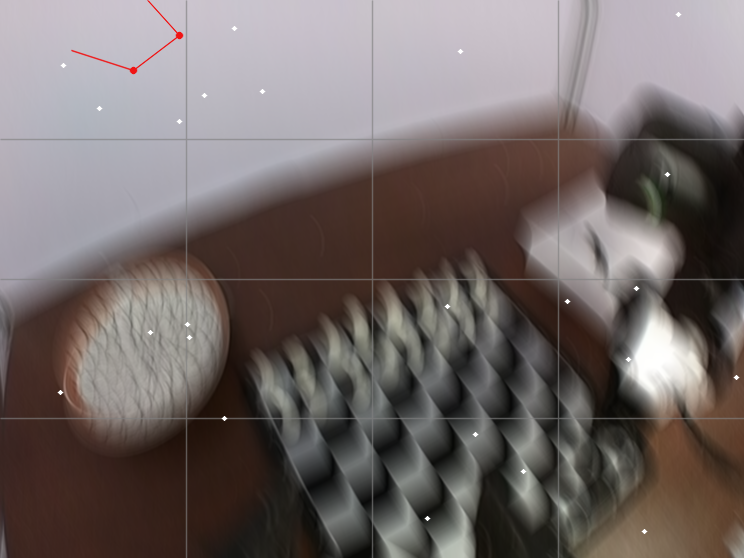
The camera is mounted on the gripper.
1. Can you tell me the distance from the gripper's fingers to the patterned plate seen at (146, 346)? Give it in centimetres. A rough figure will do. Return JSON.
{"value_cm": 38}
